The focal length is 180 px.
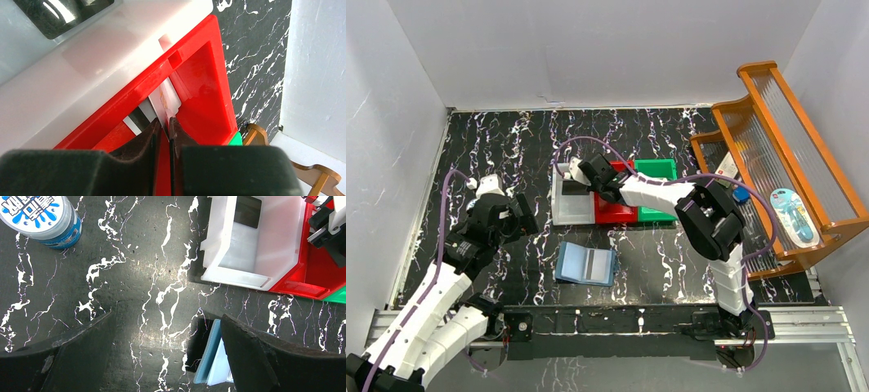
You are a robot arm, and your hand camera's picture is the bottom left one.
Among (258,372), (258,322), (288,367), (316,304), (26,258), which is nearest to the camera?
(288,367)

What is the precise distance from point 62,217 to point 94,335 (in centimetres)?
14.7

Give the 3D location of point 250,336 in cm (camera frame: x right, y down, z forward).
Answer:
(4.4, 2.2, 9.5)

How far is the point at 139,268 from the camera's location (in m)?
0.273

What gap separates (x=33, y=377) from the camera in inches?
2.39

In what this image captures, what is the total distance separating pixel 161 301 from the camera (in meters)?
0.283

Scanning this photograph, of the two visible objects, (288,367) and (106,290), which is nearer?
(288,367)

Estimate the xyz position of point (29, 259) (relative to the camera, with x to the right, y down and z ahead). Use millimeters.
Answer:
(-192, -49, 237)

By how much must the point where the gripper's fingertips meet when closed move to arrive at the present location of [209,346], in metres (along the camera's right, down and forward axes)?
(0.061, 0.059, 0.116)

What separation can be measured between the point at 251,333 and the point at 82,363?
9.4cm

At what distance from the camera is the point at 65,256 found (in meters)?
0.248

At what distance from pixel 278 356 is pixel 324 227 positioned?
0.221 meters

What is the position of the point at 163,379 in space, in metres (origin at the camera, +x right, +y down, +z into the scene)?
(-0.010, 0.138, 0.288)

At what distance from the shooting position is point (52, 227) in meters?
0.182

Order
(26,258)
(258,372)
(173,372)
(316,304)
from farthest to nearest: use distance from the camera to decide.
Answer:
1. (316,304)
2. (173,372)
3. (26,258)
4. (258,372)

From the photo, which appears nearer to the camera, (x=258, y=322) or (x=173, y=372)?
(x=173, y=372)

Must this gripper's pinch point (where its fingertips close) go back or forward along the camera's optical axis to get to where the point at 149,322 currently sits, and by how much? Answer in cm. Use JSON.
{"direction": "forward", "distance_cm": 13.0}

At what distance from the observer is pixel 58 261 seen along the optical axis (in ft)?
0.807

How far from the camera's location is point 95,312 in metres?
0.260

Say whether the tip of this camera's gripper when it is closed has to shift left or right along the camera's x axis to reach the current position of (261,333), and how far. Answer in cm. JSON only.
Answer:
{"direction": "right", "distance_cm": 5.4}

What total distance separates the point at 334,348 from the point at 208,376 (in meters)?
0.317

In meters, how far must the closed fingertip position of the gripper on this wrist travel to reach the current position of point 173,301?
0.139

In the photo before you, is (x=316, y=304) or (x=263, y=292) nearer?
(x=263, y=292)

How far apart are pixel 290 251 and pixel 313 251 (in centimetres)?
13.9

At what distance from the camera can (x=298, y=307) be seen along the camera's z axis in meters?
0.350

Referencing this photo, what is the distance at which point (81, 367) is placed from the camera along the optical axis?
0.092 metres
